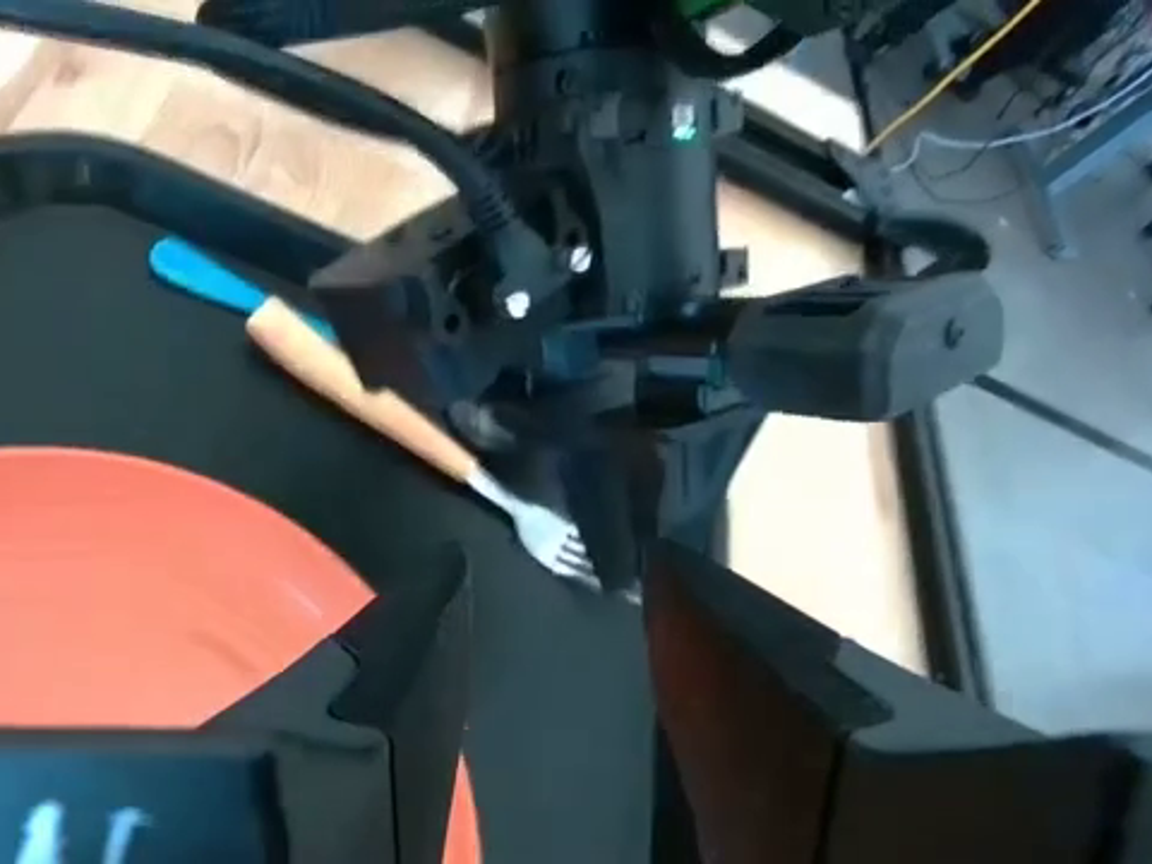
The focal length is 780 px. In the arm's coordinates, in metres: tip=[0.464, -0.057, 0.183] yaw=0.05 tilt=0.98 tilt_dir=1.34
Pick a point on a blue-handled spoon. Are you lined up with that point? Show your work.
Blue-handled spoon: at (207, 277)
Spot straight below the gripper: (300, 768)
Offset right in the picture ~ -0.065 m
Offset up in the picture ~ 0.186 m
Picture right, in the arm's axes = (cos(yaw), sin(yaw)) = (cos(0.05), sin(0.05)) = (0.999, 0.050)
Picture up, in the arm's axes = (-sin(yaw), cos(yaw)) = (-0.050, 0.999)
Move = offset right * picture right + offset up * picture up = -0.065 * (0.999, 0.050) + 0.186 * (-0.050, 0.999) = (-0.074, 0.183) m
Goal = tip + move = (0.464, -0.057) + (-0.074, 0.183) = (0.390, 0.126) m
Distance to move = sqrt((-0.074)**2 + 0.183**2) = 0.197 m
Lined up (within 0.02 m)? 0.197 >= 0.02, so no
